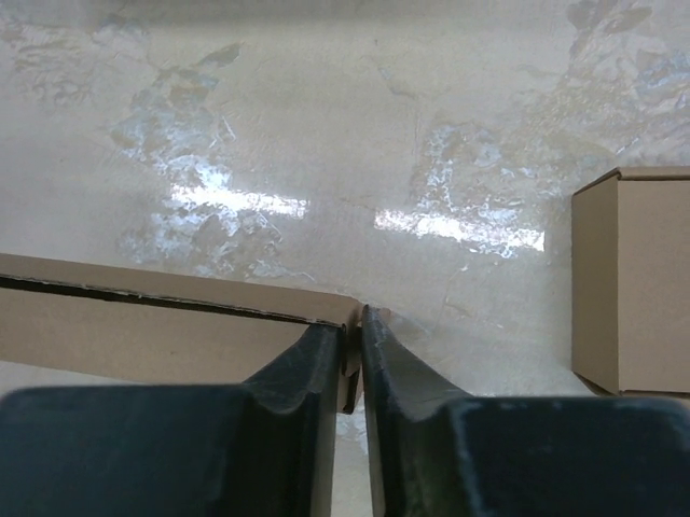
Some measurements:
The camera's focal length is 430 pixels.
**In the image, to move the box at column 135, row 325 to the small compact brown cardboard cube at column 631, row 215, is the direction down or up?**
up

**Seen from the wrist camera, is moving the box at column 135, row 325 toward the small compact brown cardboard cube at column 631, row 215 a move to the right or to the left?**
right

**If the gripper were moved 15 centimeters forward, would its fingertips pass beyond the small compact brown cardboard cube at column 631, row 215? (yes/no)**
yes

